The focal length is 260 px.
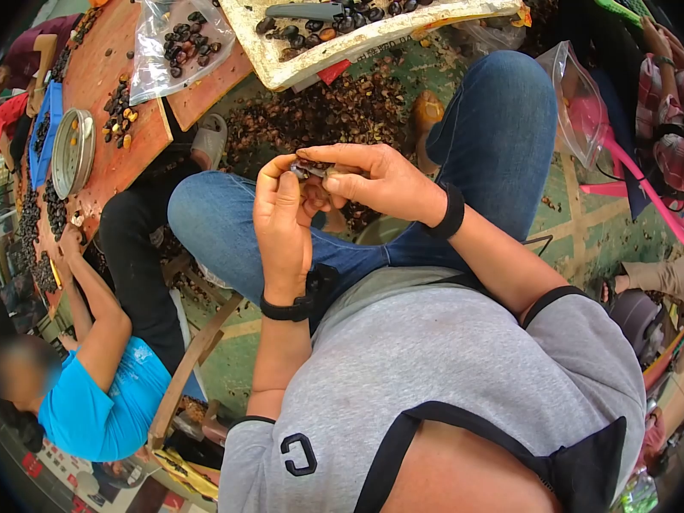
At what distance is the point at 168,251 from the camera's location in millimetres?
893

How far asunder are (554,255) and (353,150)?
0.886 meters

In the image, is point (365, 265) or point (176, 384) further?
point (176, 384)

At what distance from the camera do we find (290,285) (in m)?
0.282

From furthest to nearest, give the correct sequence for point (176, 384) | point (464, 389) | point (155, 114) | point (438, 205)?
1. point (176, 384)
2. point (155, 114)
3. point (438, 205)
4. point (464, 389)

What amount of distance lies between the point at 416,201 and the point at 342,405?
7.54 inches

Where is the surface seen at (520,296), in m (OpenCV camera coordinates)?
(0.216, 0.048, 0.264)

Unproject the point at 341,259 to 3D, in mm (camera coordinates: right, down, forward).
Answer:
(-1, 6, 422)

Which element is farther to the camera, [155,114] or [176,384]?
[176,384]

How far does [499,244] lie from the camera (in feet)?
0.830

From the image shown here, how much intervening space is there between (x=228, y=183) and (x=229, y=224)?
71mm

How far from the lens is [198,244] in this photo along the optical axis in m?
0.349

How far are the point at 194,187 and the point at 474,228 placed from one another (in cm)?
37.4

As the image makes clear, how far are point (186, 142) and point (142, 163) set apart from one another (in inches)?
15.37

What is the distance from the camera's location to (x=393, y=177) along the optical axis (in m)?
0.230

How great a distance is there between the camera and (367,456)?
0.492ft

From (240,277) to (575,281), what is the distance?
1114mm

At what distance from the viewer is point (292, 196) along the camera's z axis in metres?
0.249

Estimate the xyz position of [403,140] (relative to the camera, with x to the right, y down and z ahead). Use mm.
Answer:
(170, -321, 666)

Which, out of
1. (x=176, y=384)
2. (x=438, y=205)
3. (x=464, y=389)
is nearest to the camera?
(x=464, y=389)

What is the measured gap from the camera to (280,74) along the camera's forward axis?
29.0cm

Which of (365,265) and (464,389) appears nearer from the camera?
(464,389)

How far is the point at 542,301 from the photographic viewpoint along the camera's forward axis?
24.2 centimetres
